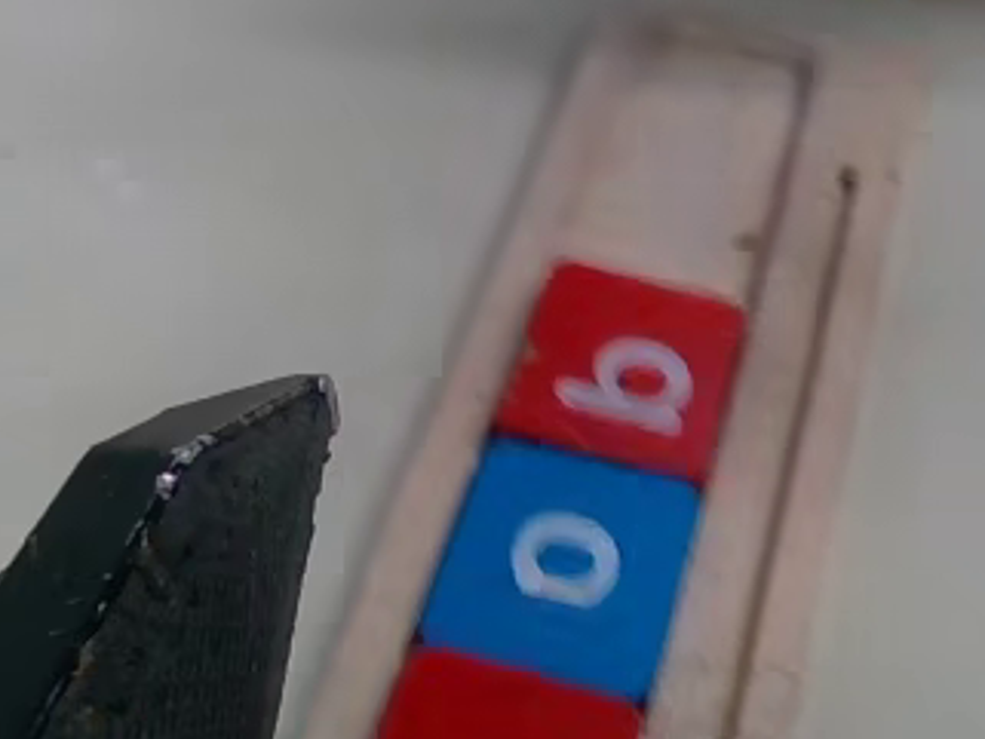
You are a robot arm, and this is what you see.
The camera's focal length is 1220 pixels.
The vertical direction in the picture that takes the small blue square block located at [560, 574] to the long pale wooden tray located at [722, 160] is up.
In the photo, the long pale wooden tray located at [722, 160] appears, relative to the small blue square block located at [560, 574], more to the right.
